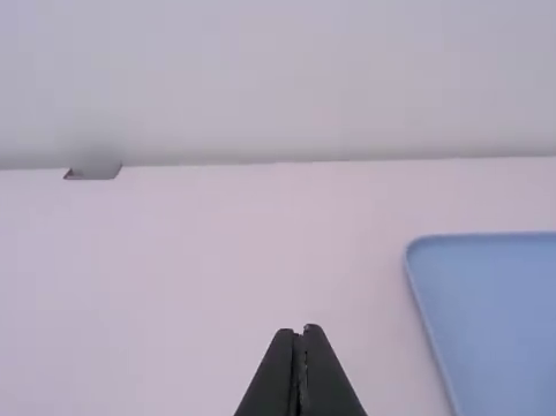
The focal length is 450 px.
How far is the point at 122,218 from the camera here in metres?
0.481

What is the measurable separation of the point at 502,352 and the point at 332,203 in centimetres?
22.8

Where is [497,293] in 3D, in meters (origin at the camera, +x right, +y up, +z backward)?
(0.183, -0.071, -0.372)

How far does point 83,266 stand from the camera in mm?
418

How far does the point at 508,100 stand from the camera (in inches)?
21.67

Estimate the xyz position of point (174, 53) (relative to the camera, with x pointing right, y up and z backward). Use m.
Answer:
(-0.120, 0.181, -0.524)

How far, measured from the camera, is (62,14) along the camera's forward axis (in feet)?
1.642

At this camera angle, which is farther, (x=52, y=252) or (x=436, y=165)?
(x=436, y=165)

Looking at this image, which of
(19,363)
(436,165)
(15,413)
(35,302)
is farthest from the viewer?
(436,165)

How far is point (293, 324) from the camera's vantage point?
1.159 feet

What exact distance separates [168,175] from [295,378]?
0.505 m

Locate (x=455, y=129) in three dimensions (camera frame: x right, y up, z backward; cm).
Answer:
(23.0, 10.2, -57.4)

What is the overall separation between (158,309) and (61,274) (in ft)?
0.347

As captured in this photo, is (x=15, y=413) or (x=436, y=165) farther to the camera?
(x=436, y=165)

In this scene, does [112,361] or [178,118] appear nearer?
[112,361]

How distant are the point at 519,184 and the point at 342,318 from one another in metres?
0.305

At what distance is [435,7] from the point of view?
49.0 cm

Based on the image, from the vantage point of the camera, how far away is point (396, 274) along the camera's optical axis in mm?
396

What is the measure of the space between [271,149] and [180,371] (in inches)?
13.25

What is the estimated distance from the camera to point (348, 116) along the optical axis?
566mm

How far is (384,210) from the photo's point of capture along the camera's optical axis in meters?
0.481

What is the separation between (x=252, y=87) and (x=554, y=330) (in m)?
0.399

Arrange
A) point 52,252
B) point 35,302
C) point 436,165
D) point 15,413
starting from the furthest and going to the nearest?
point 436,165, point 52,252, point 35,302, point 15,413
